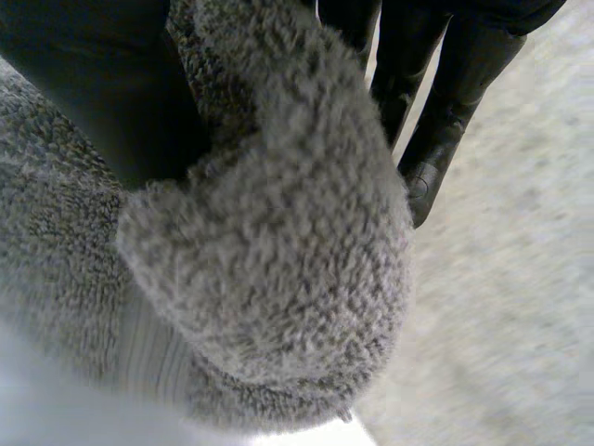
farther from camera (point 583,319 vs point 550,84): Point 550,84
point 588,160 depth estimate: 0.504 metres
point 418,247 camera range: 0.553 metres
